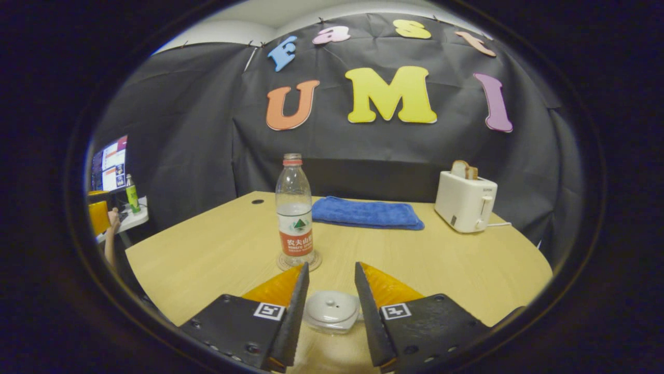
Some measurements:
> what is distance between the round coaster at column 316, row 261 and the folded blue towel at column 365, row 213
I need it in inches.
10.3 in.
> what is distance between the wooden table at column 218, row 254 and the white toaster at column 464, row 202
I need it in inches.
25.8 in.
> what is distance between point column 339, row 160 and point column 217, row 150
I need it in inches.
29.9 in.
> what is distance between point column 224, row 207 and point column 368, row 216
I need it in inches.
24.4 in.
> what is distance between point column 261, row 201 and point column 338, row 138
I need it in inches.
18.6 in.
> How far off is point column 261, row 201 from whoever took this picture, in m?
0.717 m.
